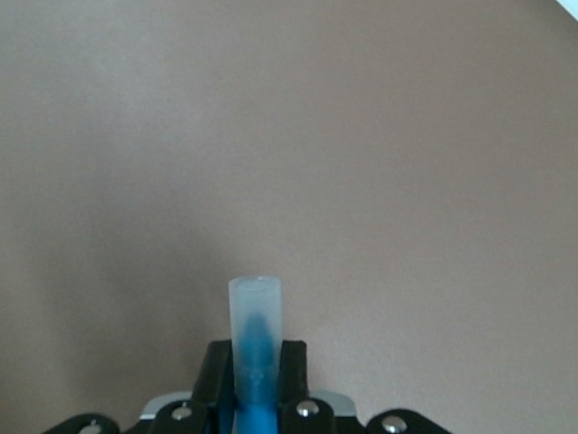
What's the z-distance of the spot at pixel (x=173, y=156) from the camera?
around 34cm

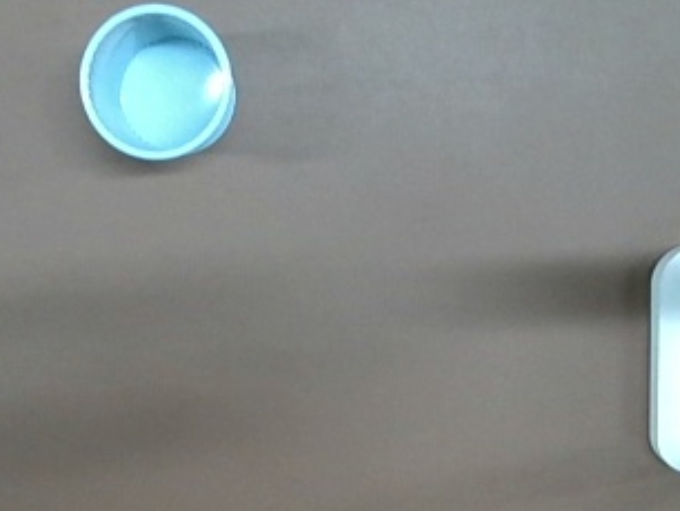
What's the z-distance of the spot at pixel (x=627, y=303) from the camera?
around 64cm

